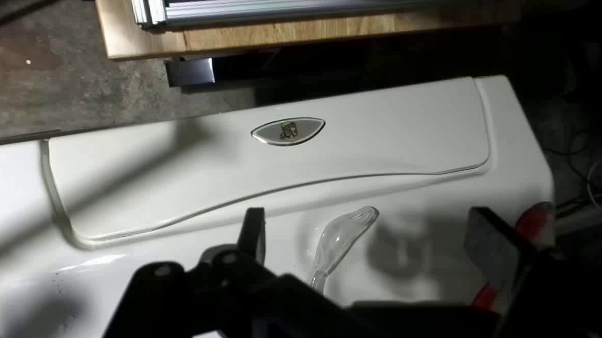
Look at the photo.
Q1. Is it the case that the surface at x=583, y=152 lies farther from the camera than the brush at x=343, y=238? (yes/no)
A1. Yes.

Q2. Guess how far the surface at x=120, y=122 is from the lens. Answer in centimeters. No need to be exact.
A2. 125

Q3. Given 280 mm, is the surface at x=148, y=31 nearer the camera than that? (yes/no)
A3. No.

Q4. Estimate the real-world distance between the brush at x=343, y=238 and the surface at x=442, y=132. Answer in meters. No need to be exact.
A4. 0.20

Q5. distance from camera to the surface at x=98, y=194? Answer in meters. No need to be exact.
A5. 0.43

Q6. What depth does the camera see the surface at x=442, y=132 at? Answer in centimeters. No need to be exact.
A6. 52

